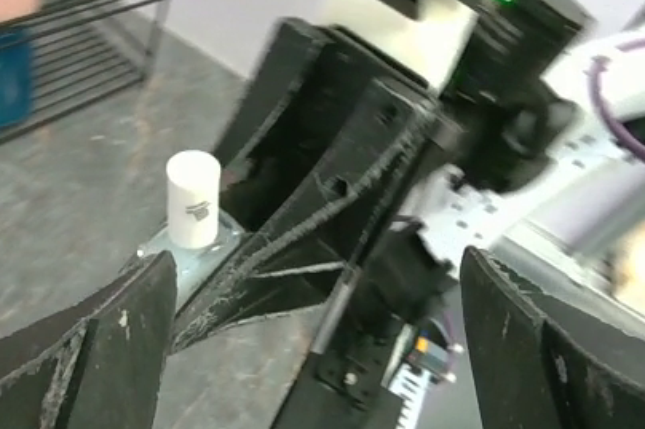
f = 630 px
If we cropped this photo down to only its right half, would the small bottle near <200, 235> still be in it? no
Would someone who claims the small bottle near <200, 235> lies right of the image centre be mistaken? yes
